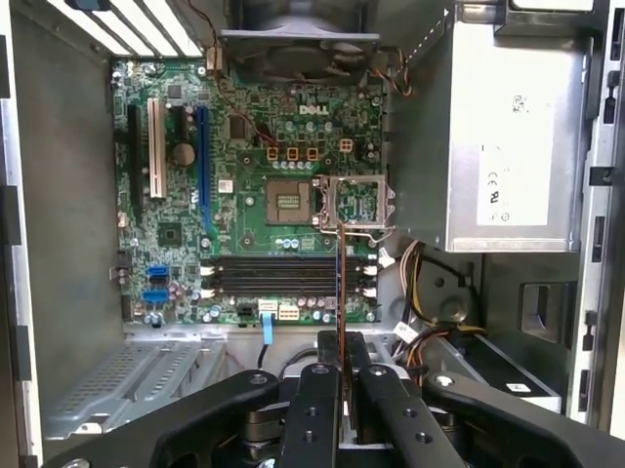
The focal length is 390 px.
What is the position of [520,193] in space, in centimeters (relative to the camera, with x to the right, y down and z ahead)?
(12.1, -2.6, 22.4)

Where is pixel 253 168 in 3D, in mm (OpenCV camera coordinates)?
(-55, -65, 355)

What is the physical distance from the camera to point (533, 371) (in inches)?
10.75

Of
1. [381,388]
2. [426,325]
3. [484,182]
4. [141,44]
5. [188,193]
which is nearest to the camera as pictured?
[381,388]

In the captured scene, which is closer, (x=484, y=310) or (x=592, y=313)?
(x=592, y=313)

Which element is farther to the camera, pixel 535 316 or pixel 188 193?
pixel 188 193

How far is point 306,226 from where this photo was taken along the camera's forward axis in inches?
14.28

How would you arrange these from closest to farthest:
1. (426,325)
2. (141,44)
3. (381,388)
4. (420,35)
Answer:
(381,388), (420,35), (141,44), (426,325)

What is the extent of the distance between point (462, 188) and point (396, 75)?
0.131 meters

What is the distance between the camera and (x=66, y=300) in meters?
0.283

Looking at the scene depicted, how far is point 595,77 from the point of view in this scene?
212 millimetres

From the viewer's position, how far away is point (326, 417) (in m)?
0.088

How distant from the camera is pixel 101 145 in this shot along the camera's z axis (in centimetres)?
33.2

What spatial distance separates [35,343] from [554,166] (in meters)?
0.342

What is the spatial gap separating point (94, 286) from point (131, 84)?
0.592 feet

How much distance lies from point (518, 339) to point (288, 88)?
287 mm

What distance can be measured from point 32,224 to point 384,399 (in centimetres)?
25.4

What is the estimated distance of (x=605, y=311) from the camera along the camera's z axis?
0.221 meters

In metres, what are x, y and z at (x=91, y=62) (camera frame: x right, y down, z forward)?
(-0.185, -0.146, 0.317)

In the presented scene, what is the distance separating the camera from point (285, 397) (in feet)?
0.360

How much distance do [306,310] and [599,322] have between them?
229 millimetres

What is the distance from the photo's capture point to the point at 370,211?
36.3 centimetres

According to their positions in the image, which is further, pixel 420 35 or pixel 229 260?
pixel 229 260
